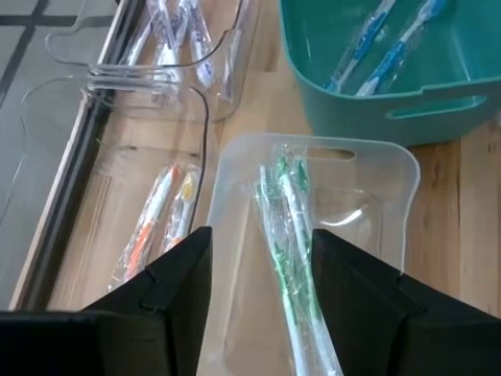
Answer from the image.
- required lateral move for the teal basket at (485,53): Right
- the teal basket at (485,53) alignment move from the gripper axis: 8.5 in to the right, 2.7 in up
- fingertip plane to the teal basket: 8.9 in
